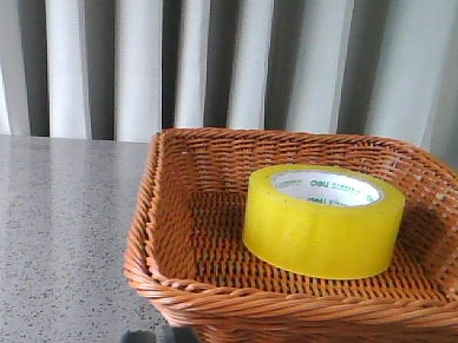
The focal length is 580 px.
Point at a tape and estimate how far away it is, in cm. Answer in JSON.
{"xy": [319, 221], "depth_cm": 39.4}
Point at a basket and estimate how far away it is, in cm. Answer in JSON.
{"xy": [447, 327], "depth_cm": 26.0}
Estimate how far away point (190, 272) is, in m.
0.41
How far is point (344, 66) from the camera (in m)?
0.73
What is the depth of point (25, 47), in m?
0.75
